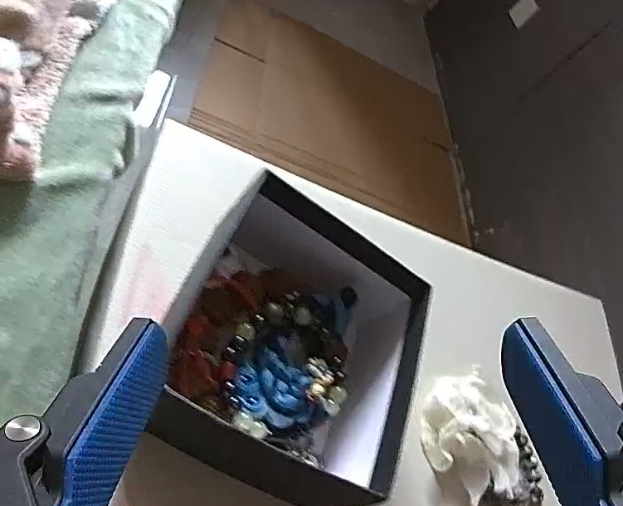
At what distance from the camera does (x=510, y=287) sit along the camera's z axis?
1.267ft

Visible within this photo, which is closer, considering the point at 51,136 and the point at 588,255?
the point at 51,136

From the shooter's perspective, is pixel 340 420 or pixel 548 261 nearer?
pixel 340 420

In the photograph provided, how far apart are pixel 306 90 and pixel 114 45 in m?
0.83

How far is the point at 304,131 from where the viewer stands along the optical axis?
1.02 metres

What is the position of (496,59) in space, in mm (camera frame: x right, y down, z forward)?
(493, -505, 1222)

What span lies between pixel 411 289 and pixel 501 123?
1044 millimetres

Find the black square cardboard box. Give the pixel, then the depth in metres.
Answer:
(403,357), 0.231 metres

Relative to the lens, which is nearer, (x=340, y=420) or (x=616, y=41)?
(x=340, y=420)

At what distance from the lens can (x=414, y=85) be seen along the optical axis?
4.433 feet

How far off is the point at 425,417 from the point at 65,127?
0.26 meters

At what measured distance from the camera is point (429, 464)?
269mm

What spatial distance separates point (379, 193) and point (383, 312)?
817mm

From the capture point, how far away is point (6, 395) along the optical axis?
0.577ft

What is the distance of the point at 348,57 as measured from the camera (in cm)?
123.6

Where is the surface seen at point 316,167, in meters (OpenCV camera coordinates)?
(0.010, -0.166, 0.994)

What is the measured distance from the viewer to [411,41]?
4.849ft

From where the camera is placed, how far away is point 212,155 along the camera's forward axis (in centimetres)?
28.7
